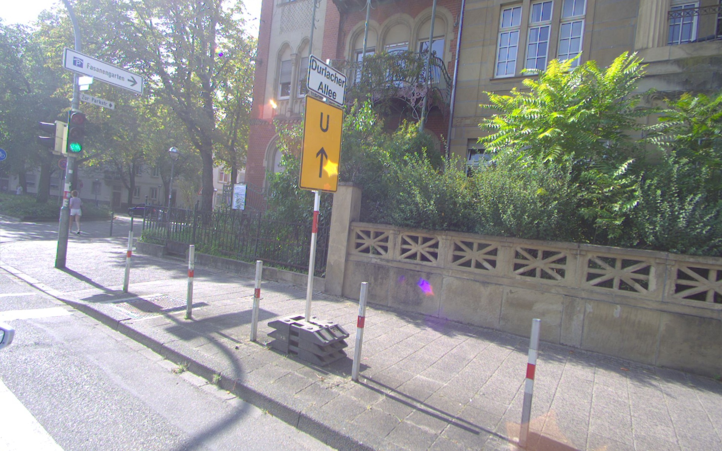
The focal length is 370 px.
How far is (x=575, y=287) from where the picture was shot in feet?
16.7

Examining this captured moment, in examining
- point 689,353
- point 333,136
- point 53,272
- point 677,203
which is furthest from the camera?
point 53,272

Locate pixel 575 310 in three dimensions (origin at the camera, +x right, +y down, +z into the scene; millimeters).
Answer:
(2892, 975, 5037)

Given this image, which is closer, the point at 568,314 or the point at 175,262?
the point at 568,314

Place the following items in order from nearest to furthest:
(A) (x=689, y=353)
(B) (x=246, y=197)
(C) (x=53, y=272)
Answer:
(A) (x=689, y=353) → (C) (x=53, y=272) → (B) (x=246, y=197)

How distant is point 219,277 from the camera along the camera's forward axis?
7.88 metres

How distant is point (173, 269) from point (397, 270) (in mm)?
5183

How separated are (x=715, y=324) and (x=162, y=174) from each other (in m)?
49.5

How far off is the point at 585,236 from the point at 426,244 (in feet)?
8.10

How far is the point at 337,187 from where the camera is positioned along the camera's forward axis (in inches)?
163

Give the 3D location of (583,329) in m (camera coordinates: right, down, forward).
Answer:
(2.96, 1.21, 4.99)

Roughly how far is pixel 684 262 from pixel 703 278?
25cm

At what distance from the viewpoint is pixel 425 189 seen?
20.2 ft

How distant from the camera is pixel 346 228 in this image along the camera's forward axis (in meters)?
6.84

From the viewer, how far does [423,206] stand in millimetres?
6047

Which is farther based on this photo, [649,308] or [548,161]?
[548,161]

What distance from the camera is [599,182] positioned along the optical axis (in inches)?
208

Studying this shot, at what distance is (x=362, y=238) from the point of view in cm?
740

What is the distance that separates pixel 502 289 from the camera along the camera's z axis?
5.51 meters

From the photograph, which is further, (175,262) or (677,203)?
(175,262)

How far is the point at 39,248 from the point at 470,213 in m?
11.2

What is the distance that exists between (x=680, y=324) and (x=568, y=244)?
59.0 inches

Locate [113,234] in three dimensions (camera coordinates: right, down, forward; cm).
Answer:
(-1144, -5, 1706)
